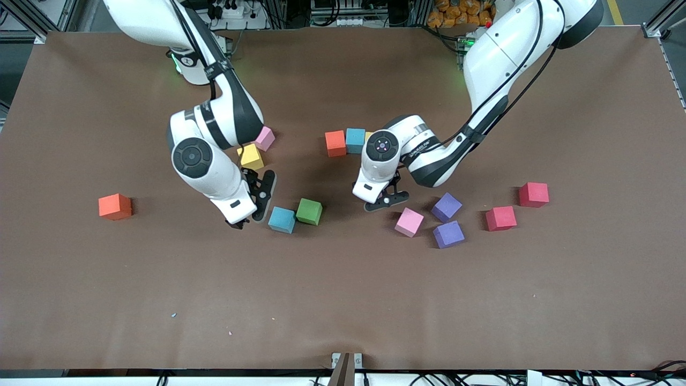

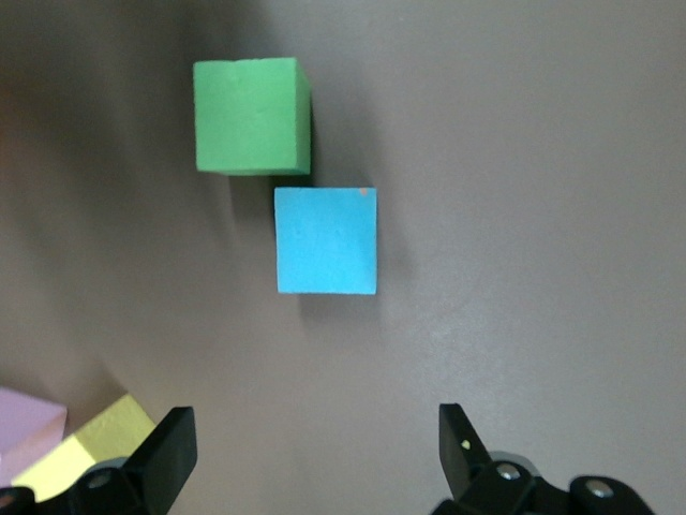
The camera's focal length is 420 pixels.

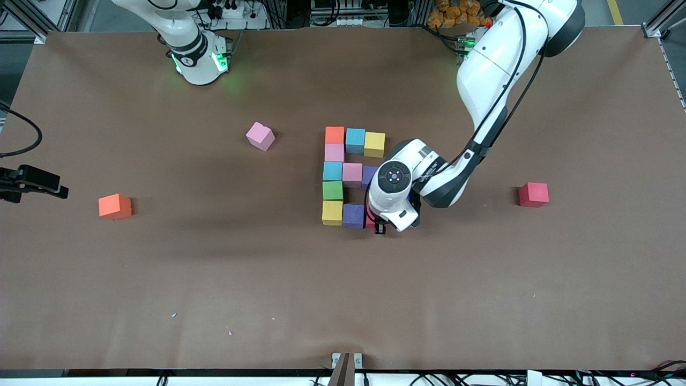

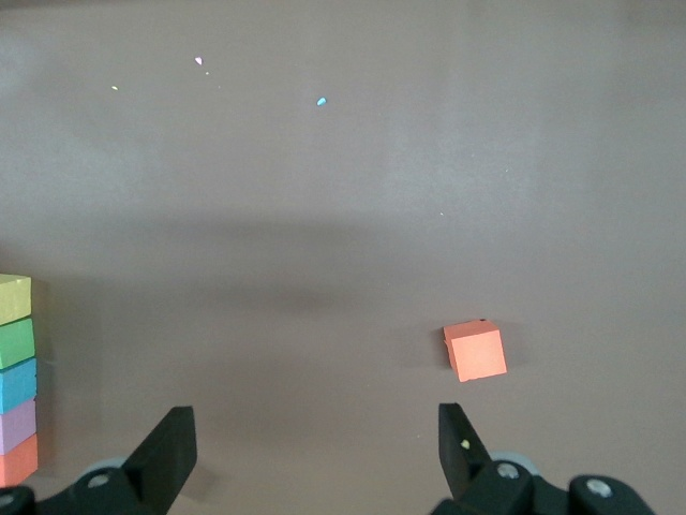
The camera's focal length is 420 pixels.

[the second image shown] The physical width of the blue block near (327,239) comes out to 5.9 cm.
